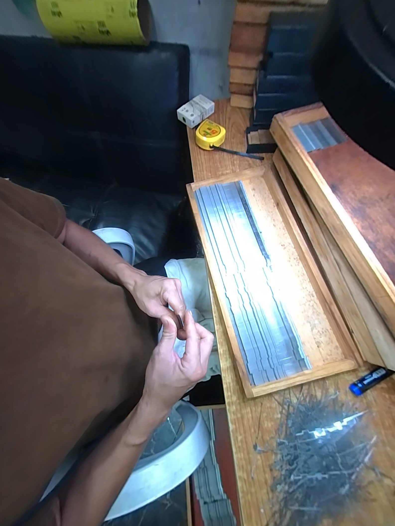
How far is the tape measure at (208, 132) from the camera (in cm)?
44.8
